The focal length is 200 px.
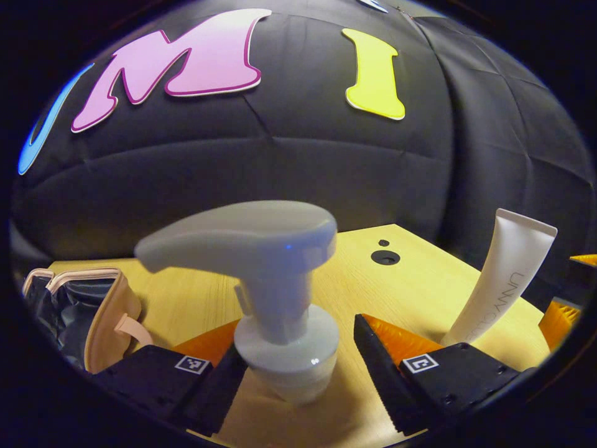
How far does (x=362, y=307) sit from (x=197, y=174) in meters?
0.32

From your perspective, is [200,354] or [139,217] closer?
[200,354]

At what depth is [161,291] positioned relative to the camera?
0.25 metres

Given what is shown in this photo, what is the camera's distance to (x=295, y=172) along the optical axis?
33.0 centimetres

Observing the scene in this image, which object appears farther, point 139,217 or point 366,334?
point 139,217

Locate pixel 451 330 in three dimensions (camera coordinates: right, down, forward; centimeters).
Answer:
(16.4, 13.1, 13.8)

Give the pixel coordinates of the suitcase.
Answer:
(94, 317)

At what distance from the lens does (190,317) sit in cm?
21.1

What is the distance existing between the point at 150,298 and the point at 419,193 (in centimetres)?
62.3

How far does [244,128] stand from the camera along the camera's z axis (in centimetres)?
26.8

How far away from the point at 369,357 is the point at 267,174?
0.31m

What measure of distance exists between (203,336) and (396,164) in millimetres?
455

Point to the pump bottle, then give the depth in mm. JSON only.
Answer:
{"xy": [287, 348], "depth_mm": 80}

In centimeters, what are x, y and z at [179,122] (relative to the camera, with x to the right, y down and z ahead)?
(-18.2, -17.4, 22.6)

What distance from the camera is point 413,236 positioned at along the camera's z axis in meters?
0.42

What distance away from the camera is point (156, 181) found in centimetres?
26.0

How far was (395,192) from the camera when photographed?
1.377 ft

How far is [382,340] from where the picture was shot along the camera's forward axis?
0.09 m

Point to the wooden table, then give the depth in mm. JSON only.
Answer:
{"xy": [406, 285], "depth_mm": 261}

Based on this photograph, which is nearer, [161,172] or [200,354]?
[200,354]

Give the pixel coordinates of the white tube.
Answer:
(499, 280)
